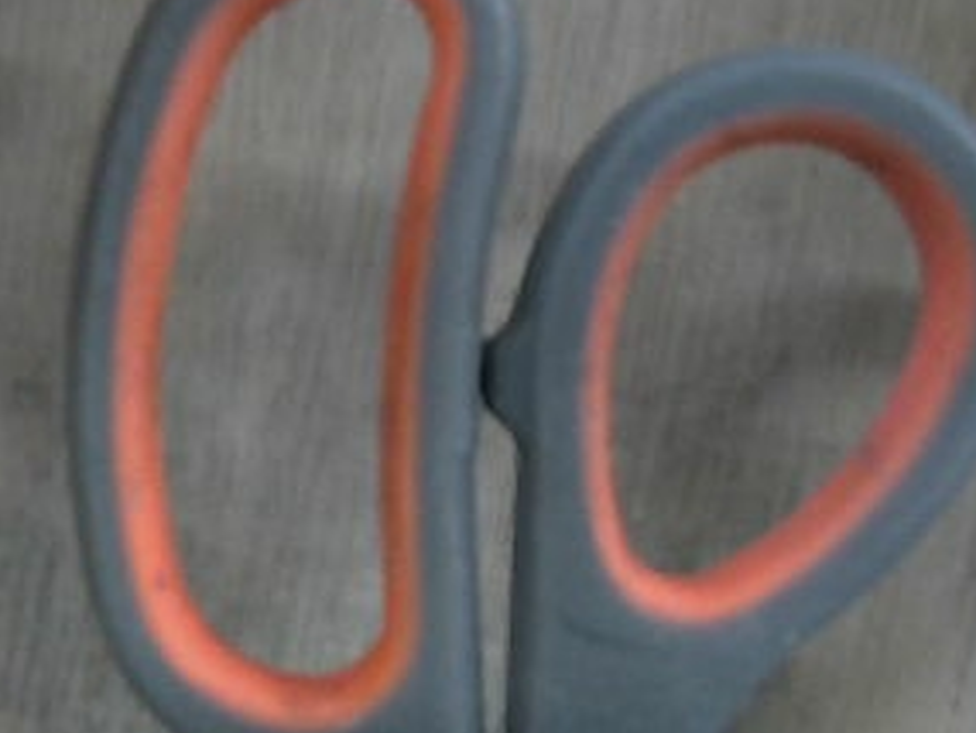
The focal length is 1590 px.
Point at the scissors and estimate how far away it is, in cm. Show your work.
Pixel: (638, 659)
Edges: (75, 292), (768, 674)
Span in pixels = √((768 − 75)² + (674 − 292)²) = 791 px
True span ≈ 6.4 cm
Distance from the camera = focal length × true span / span in pixels = 1590 × 6.4 / 791 = 12.9 cm
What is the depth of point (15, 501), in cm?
18.2
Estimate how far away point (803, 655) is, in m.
0.187
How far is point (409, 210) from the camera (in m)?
0.131
